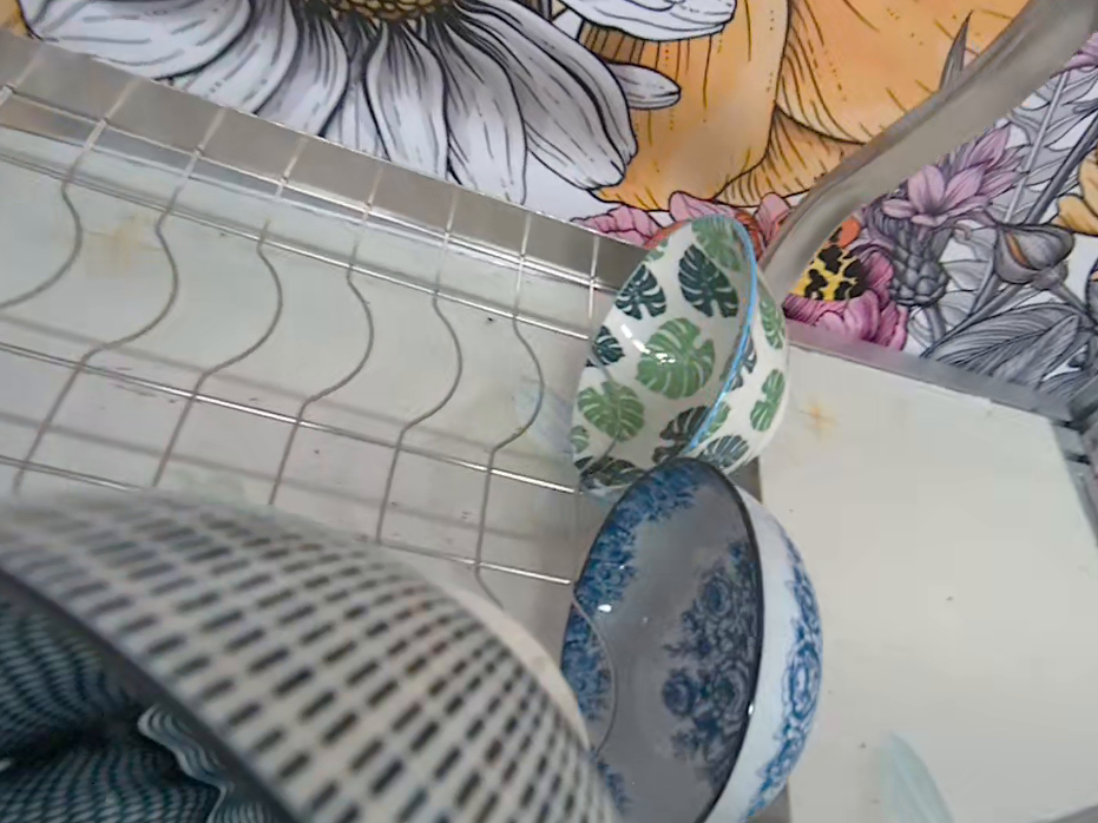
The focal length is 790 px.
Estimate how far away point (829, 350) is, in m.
0.53
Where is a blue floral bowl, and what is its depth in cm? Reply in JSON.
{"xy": [689, 654], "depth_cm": 30.4}
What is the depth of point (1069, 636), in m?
0.46
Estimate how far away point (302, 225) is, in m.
0.37
